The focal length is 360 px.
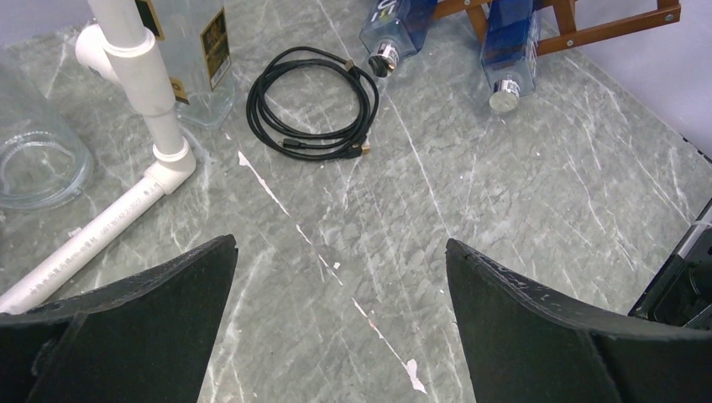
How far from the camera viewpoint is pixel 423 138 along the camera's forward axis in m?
0.48

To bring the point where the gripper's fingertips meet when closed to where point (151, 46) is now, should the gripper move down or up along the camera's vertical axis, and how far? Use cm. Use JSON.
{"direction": "up", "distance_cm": 12.7}

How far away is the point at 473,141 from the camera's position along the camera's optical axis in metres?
0.50

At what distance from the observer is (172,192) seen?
1.275 ft

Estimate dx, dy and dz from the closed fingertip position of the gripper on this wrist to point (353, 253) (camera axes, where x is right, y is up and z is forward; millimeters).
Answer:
(5, -37, 249)

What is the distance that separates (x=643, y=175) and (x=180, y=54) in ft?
2.07

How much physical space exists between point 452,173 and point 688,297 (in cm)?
32.4

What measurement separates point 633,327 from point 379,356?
1.059 ft

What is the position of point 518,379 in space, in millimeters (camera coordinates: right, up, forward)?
(38, -41, 83)

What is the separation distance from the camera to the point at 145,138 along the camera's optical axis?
41.1 cm

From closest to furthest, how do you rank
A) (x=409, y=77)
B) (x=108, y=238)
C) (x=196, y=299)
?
(x=196, y=299), (x=108, y=238), (x=409, y=77)

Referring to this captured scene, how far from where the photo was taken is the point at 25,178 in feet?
1.17

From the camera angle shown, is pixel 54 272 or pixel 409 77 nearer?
pixel 54 272

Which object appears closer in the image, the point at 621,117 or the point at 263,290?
the point at 263,290

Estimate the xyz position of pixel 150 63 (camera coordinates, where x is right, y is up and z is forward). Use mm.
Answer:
(-145, 100, 255)

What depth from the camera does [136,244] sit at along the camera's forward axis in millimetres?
359

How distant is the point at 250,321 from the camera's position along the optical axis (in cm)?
34.9

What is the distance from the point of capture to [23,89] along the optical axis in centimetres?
29.0

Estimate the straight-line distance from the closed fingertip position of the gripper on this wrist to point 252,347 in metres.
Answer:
0.24

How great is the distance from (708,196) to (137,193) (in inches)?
30.31

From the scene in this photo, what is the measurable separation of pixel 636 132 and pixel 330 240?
53.2 cm

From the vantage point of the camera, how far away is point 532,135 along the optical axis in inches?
20.71

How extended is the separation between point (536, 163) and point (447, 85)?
6.67 inches

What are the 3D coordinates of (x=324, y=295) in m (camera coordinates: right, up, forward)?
(-0.031, -0.094, 0.373)

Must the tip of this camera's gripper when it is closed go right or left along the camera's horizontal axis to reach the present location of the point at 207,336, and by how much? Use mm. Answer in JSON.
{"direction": "left", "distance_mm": 44}

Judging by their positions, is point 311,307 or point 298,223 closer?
point 311,307

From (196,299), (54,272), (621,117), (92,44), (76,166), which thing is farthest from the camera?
(621,117)
